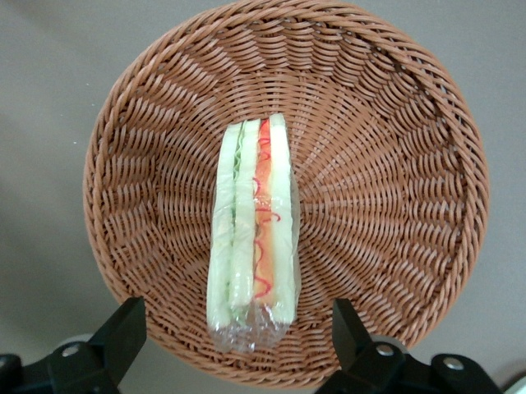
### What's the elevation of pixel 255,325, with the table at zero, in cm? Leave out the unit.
12.7

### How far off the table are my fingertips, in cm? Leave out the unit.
13.1

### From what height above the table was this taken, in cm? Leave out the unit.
27.9

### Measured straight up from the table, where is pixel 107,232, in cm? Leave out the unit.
4.7

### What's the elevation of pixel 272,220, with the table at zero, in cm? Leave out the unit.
9.3

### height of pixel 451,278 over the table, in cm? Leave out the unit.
5.9

